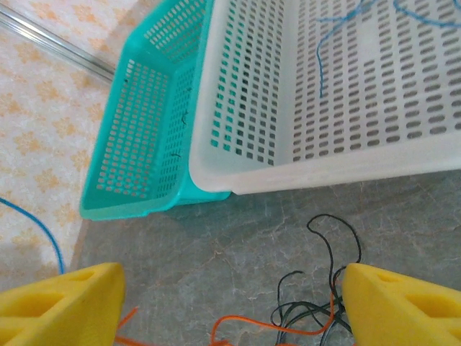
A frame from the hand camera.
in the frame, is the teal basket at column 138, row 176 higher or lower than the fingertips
higher
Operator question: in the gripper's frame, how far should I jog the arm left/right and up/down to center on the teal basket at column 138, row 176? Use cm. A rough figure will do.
left 16, down 15
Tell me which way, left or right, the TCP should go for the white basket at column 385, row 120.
right
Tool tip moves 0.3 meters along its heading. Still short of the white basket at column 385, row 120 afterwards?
no
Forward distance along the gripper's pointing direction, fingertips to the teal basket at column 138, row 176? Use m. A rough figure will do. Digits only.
0.36
